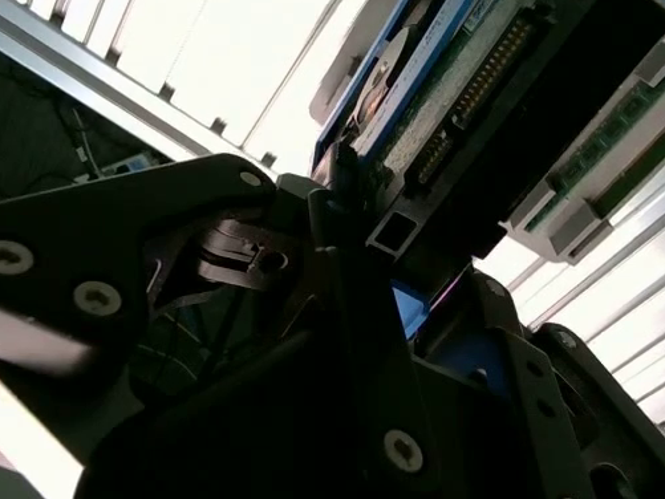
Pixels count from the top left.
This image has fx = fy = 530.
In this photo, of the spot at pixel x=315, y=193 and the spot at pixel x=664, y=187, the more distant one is the spot at pixel x=664, y=187.
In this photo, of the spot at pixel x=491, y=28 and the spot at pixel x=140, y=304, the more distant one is the spot at pixel x=491, y=28.
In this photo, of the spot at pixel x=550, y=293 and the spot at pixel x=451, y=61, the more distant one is the spot at pixel x=550, y=293.
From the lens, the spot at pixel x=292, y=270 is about 11.6 cm away.
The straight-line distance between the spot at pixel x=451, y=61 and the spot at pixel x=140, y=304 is 8.6 cm.
